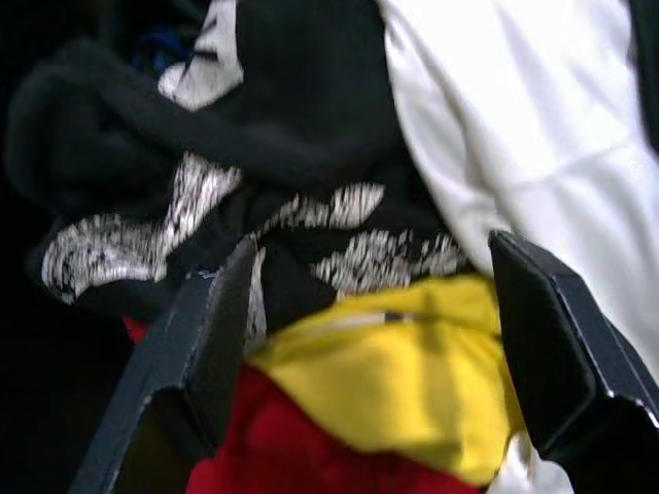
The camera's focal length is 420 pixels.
The distance from the camera to the yellow garment seen at column 412, row 382 is 18.4 cm.
In camera coordinates, point column 133, row 300 has a depth of 15.3 cm.
In this image, the depth of point column 505, row 217 is roughly 17.0 cm.
Seen from the camera, of point column 346, row 115 and point column 603, row 382 the further one is point column 346, row 115.
Point column 531, row 219 sits 16.7 cm from the camera.
The range from the camera to point column 524, row 354 is 8.6 cm.
Along the camera's viewing axis, point column 447, row 286 is 19.3 cm out.
